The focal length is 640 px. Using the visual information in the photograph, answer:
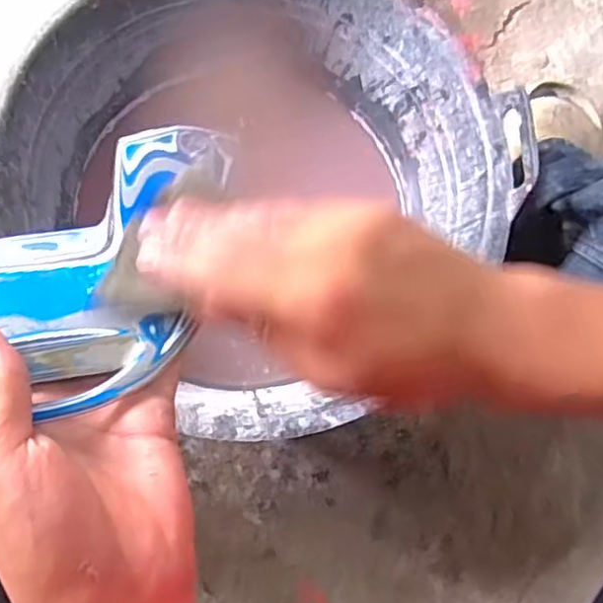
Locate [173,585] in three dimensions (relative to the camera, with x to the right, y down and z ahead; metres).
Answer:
(-0.046, 0.101, 0.223)

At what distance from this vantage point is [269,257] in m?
0.257

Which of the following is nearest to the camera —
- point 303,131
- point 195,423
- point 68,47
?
point 195,423

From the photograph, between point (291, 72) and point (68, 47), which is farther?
point (291, 72)

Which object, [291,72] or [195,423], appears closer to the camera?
[195,423]

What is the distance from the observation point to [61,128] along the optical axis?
24.70 inches

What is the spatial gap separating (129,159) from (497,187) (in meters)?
0.373

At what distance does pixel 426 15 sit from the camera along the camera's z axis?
0.634 metres

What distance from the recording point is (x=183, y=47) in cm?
68.9

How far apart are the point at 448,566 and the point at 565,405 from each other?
0.483 meters

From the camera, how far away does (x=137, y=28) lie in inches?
25.73

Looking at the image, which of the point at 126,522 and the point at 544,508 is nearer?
the point at 126,522

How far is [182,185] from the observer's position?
320mm

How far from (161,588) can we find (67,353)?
100 mm

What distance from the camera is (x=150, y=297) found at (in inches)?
10.56

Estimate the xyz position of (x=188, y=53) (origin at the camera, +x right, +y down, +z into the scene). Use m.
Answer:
(-0.125, -0.269, 0.696)

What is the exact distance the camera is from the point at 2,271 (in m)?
0.272

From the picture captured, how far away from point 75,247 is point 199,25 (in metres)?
0.472

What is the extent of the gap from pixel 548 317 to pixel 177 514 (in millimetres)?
161

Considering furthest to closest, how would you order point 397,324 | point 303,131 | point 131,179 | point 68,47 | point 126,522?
point 303,131 → point 68,47 → point 131,179 → point 397,324 → point 126,522

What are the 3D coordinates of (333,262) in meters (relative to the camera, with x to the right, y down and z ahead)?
(0.011, -0.015, 0.247)

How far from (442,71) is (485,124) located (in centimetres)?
7.3

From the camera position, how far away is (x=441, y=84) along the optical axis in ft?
2.110
